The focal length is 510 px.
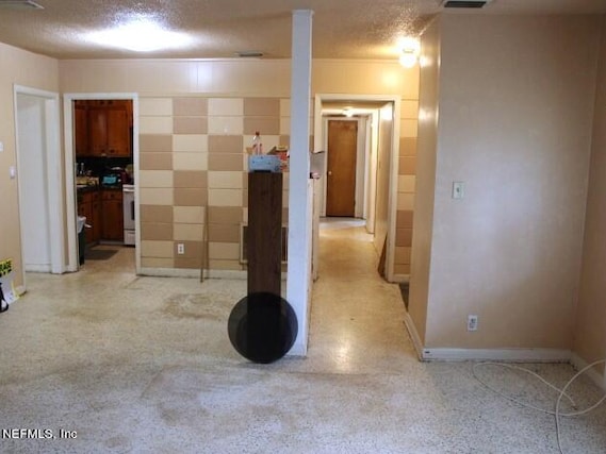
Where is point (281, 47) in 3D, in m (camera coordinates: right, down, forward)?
(-0.19, -1.65, 4.64)

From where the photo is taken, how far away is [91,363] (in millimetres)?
3389

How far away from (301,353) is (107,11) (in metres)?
2.71

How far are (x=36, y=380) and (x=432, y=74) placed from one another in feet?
10.7

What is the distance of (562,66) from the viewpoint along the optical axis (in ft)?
10.9

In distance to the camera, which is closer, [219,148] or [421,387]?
[421,387]

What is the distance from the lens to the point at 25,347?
11.9ft

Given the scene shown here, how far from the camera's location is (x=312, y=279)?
5.39 m

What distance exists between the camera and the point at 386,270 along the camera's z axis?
18.8 feet

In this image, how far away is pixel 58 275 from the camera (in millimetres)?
5615

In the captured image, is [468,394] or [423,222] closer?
[468,394]

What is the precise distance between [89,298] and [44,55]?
2.53 m

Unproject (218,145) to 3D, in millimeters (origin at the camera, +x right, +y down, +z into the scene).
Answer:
(-911, -888, 5484)

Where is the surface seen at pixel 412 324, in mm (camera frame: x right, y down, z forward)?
(867, 775, 4020)

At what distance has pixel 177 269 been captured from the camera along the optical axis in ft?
18.8

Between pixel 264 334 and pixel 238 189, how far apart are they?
7.91ft

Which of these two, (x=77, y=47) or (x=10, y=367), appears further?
(x=77, y=47)

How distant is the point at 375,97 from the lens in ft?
17.4

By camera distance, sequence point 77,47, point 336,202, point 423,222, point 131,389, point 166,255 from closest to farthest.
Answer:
point 131,389 → point 423,222 → point 77,47 → point 166,255 → point 336,202

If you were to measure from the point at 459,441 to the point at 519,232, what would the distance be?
153cm

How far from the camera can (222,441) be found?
2516 millimetres

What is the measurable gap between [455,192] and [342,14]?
55.9 inches

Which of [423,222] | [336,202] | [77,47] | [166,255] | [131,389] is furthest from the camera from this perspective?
[336,202]
